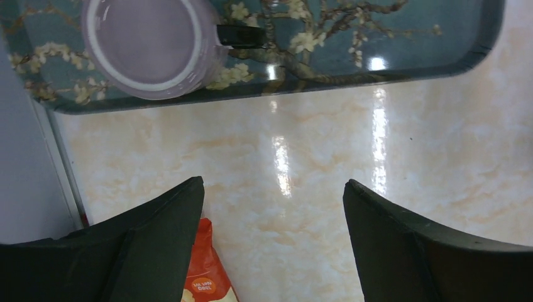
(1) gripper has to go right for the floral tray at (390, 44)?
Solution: Yes
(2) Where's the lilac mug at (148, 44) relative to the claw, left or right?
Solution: Left
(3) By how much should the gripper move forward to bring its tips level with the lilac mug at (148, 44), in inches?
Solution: Approximately 3.2 in
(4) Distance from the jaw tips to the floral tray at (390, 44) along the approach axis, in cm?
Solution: Approximately 16.8 cm
